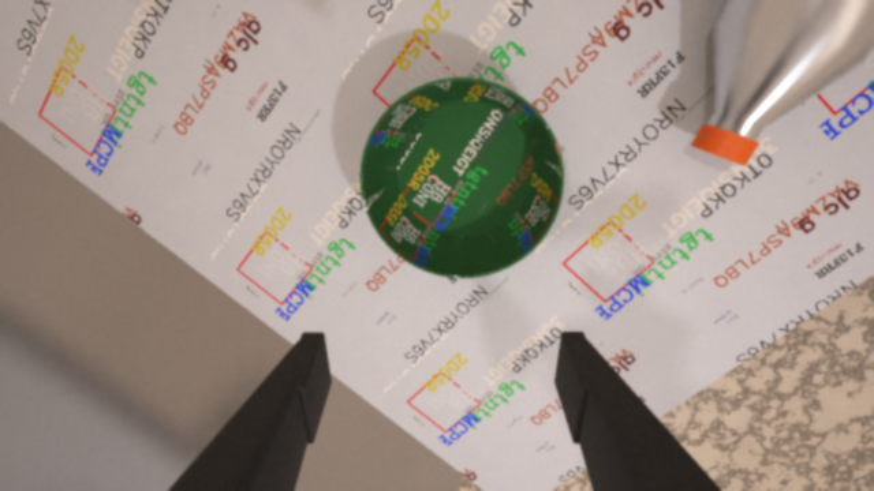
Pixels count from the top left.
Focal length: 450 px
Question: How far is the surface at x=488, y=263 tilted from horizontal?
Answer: 83°

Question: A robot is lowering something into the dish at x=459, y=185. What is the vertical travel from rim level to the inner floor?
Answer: 4 cm

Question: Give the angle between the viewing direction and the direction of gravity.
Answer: 21°

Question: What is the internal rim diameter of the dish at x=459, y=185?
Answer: 12 cm

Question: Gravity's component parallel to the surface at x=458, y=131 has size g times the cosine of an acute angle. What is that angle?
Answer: 90°

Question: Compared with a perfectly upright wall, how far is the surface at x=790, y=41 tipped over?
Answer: 53°

